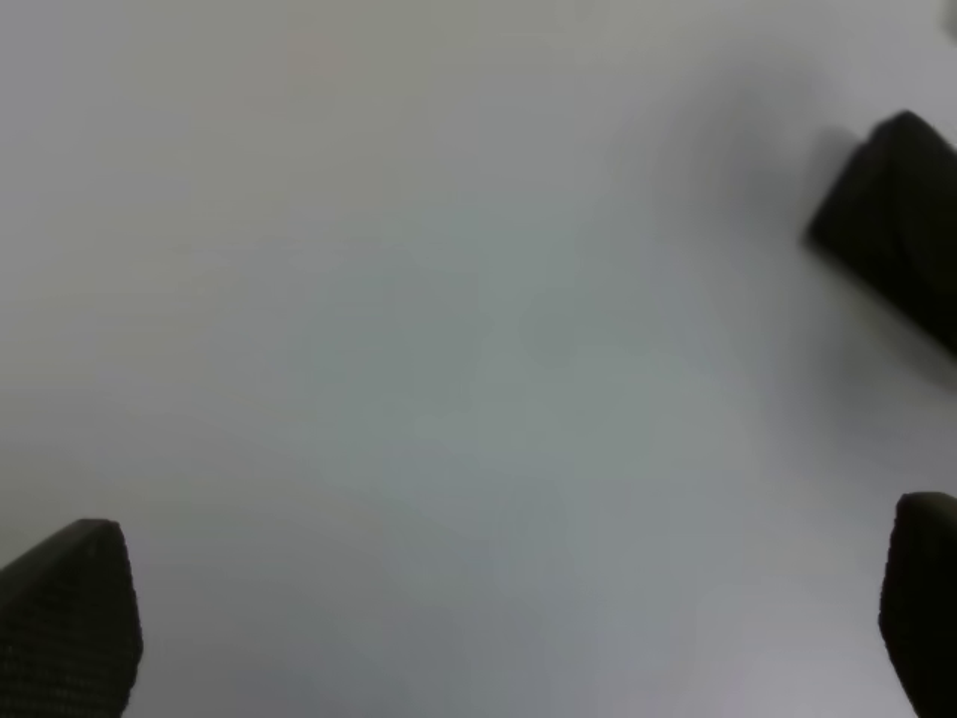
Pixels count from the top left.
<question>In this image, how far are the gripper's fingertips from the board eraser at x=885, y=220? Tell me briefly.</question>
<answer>Approximately 36.2 cm.</answer>
